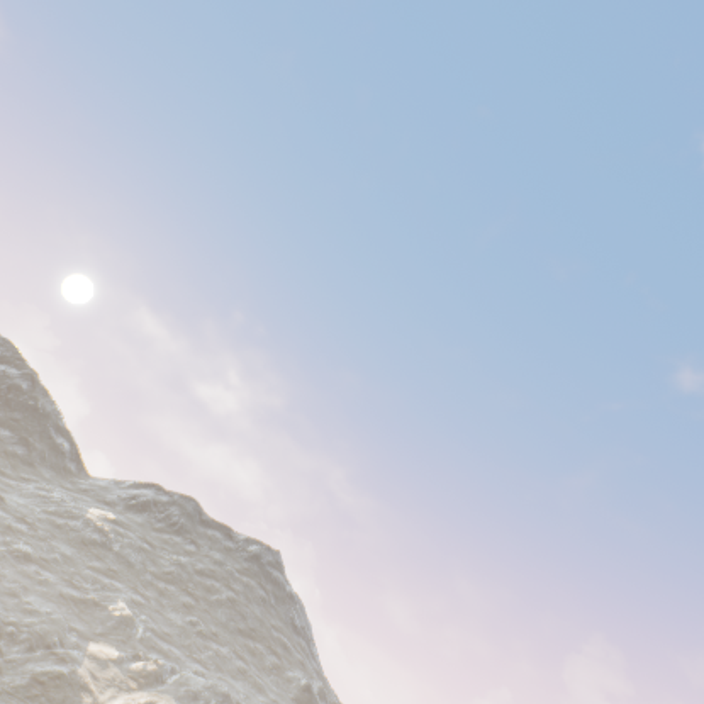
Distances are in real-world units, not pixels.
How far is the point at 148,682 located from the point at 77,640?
824cm

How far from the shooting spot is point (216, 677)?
2582 inches

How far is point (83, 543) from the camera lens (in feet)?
248

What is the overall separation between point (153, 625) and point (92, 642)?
1448cm

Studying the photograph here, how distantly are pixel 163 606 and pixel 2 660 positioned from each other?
38.1 m

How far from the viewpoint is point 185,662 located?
64.2 m

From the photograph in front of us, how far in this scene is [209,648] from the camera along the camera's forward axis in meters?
73.4

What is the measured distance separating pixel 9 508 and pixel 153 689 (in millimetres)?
33741

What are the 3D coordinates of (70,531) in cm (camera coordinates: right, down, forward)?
(-4127, 2630, 7575)

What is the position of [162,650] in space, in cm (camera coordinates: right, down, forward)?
(-2254, 3503, 6156)

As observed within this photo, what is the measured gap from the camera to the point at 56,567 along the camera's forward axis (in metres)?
63.5

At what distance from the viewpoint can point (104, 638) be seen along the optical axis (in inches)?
2197

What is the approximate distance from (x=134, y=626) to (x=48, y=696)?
23543 millimetres

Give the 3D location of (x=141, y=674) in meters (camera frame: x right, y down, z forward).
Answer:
(-21.41, 32.49, 52.74)

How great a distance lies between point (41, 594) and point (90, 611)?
7028 millimetres

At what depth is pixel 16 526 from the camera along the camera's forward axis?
215ft

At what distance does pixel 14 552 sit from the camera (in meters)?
58.2

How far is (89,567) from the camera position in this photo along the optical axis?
69.9 meters
